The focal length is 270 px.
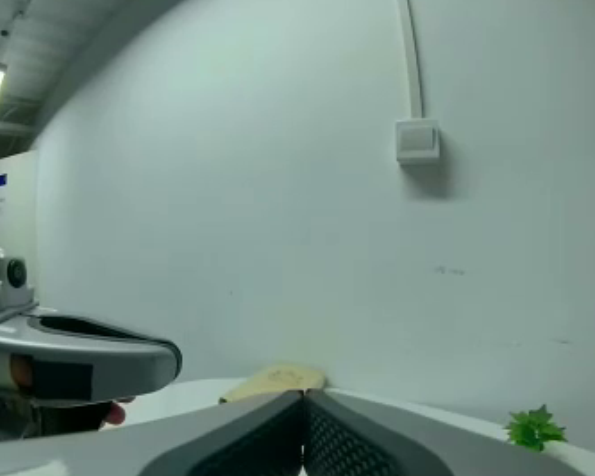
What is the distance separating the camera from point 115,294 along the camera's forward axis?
113.3 centimetres

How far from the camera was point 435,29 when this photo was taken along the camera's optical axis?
512 millimetres

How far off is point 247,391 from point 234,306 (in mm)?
279

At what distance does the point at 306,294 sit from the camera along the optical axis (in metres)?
0.666

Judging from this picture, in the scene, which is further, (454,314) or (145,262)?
(145,262)

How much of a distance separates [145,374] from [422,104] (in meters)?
0.652

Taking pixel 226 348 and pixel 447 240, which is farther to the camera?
pixel 226 348

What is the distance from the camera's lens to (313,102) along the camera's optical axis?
65.6 centimetres

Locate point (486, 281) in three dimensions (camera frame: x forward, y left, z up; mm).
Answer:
(476, -387, -83)

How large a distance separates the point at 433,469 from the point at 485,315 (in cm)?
56.7

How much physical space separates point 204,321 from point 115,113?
1097mm

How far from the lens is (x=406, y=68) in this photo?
54.5 centimetres

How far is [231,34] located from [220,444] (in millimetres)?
1058

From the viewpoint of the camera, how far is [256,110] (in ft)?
2.418

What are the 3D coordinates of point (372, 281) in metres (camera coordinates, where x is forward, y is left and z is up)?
(0.589, -0.169, -0.097)

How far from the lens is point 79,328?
15.2 centimetres

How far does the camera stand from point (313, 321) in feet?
2.155

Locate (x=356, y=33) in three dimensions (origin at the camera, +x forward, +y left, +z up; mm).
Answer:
(600, -142, 523)

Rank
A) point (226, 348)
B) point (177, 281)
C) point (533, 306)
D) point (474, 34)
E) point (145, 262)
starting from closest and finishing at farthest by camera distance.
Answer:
1. point (533, 306)
2. point (474, 34)
3. point (226, 348)
4. point (177, 281)
5. point (145, 262)

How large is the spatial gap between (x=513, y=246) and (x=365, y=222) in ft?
1.043

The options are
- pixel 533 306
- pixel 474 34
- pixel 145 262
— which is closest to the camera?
pixel 533 306

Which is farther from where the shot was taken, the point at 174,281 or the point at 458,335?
the point at 174,281

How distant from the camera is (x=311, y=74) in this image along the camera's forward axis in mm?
658
